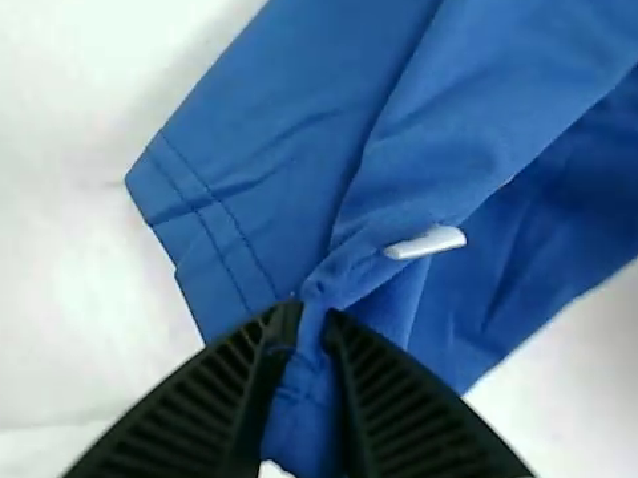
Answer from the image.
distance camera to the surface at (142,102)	9 in
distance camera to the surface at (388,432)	4 in
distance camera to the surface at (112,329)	10 in
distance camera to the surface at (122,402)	10 in
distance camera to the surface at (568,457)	10 in
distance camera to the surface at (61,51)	9 in
